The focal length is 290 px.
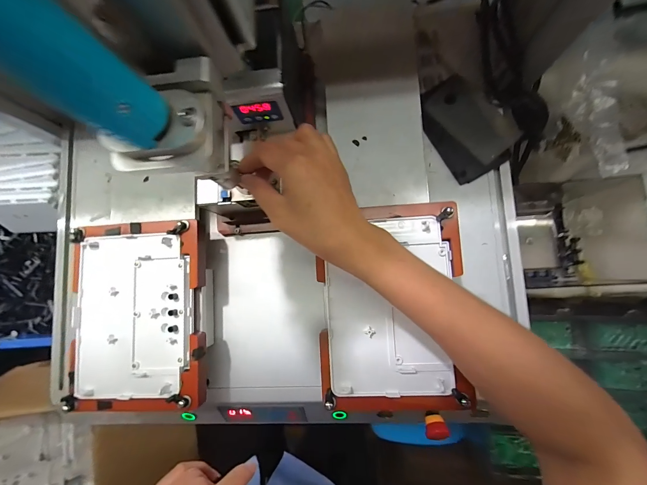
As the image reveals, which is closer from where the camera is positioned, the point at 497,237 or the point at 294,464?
the point at 497,237

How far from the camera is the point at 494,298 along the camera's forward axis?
1.197 ft

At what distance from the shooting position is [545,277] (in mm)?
471

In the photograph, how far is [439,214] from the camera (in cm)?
31.9

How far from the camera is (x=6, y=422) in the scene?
61.0cm

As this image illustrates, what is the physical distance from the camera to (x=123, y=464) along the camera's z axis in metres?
0.509

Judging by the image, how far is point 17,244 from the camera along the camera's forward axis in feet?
1.793

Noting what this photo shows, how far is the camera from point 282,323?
39.5cm

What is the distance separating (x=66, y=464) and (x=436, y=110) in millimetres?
1002

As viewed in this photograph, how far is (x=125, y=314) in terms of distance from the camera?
342 millimetres

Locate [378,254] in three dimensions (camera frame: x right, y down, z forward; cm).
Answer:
(4.4, 0.9, 23.0)

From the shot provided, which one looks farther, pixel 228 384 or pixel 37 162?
pixel 37 162

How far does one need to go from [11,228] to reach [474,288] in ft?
2.638

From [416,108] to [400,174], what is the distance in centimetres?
8.8

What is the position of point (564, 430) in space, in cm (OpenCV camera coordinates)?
(16.3, 12.7, 19.4)

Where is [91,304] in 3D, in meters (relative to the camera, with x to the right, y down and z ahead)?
(-0.282, 0.075, 0.349)

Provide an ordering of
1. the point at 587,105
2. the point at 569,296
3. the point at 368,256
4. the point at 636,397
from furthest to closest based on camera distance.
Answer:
the point at 636,397 → the point at 569,296 → the point at 587,105 → the point at 368,256

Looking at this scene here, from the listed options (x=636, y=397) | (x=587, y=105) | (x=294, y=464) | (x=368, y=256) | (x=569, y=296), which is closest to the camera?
(x=368, y=256)

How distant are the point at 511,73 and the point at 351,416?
0.480 m

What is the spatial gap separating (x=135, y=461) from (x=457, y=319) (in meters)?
0.641

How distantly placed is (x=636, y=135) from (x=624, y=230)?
0.601ft

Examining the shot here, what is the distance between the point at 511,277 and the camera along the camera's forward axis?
36.6cm

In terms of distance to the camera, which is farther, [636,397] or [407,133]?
[636,397]
